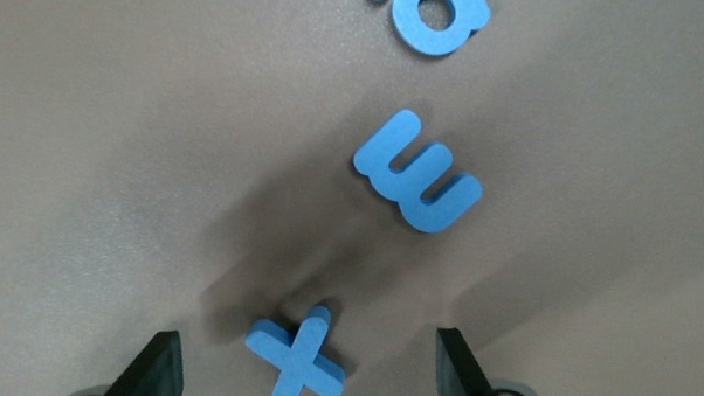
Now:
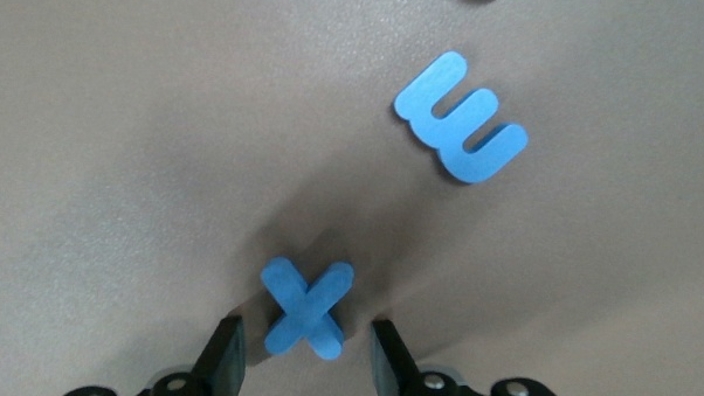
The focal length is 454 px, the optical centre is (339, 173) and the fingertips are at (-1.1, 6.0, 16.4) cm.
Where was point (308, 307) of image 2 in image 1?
[298, 358]
